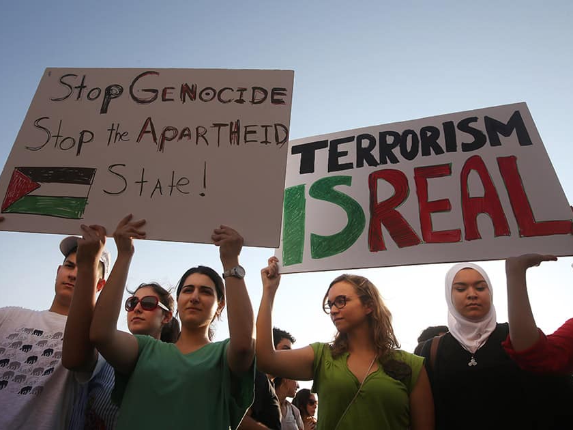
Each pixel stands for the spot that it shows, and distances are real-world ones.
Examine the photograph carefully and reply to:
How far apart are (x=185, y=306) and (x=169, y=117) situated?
3.79 feet

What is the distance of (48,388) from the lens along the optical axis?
2104 millimetres

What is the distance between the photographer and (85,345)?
204cm

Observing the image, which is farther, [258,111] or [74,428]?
[258,111]

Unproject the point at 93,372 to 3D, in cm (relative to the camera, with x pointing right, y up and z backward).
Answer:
(-99, -80, -223)

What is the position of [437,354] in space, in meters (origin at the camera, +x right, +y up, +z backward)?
(0.89, -0.83, -2.65)

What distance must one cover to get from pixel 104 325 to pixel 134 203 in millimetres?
676

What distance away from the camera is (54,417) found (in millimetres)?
2018

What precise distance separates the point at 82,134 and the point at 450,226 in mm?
2260

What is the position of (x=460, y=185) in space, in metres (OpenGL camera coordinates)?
(1.06, 0.18, -2.74)

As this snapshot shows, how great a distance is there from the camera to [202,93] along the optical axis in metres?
2.80

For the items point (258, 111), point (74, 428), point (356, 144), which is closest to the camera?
point (74, 428)

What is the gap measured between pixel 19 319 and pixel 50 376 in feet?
1.43

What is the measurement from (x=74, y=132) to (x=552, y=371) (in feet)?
9.65

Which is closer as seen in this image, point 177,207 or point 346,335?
point 177,207

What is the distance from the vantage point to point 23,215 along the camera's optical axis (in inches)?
93.1

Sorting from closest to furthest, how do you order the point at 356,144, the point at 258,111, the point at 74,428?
the point at 74,428 → the point at 258,111 → the point at 356,144

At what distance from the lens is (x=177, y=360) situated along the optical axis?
219 cm

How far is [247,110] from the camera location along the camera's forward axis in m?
2.65

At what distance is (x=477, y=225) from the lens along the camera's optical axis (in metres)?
2.55

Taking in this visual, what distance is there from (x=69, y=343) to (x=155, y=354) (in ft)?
1.36

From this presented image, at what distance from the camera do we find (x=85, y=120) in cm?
272

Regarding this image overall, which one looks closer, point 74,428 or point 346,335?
point 74,428
